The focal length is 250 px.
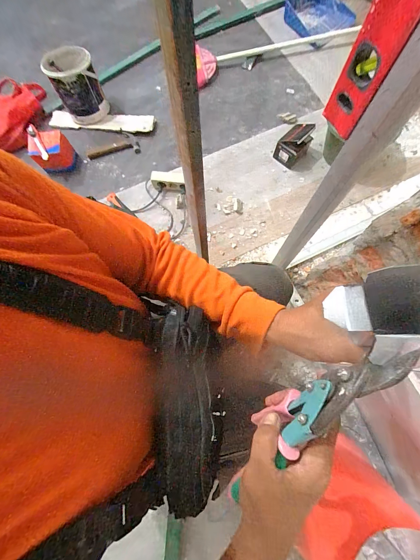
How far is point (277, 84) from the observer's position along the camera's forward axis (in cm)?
117.5

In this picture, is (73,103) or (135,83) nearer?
(73,103)

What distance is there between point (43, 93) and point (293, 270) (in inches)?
55.49

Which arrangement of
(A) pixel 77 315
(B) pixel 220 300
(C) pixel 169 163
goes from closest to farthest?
(A) pixel 77 315 < (B) pixel 220 300 < (C) pixel 169 163

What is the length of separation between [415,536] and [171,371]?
38.8 cm

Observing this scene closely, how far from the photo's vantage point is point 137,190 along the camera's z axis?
1.010m

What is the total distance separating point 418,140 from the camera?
1037 mm

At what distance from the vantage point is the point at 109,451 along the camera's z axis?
0.237m

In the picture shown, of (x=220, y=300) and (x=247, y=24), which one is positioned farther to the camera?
(x=247, y=24)

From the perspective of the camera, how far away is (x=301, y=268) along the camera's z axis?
2.940 feet

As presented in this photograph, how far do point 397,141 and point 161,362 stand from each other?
1.301 meters

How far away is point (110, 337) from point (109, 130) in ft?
3.732

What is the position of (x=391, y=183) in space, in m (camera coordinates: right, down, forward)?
(0.714, -0.380, 0.986)

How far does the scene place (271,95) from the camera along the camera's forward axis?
1.142 metres

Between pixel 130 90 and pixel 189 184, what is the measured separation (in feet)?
4.357

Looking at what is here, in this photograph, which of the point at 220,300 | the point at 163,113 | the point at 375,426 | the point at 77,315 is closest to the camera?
the point at 77,315

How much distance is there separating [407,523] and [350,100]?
58.9cm

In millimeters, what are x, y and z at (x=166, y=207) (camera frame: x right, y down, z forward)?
(-174, -288, 999)

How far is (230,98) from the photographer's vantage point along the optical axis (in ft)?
3.651

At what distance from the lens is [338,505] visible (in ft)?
1.352

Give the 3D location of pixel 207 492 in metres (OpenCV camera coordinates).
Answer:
(-0.003, 0.246, 0.289)

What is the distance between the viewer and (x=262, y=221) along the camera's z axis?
0.962 meters

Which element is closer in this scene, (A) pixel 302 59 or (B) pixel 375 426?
(B) pixel 375 426
